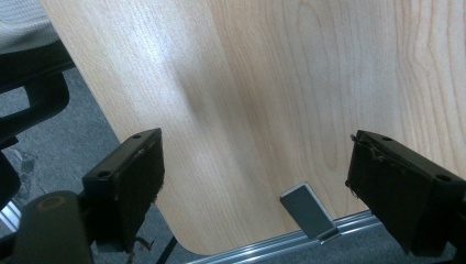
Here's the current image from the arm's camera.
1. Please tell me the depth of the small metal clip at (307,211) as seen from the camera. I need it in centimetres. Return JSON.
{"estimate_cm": 17.0}
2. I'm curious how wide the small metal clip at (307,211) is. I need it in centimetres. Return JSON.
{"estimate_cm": 2.1}
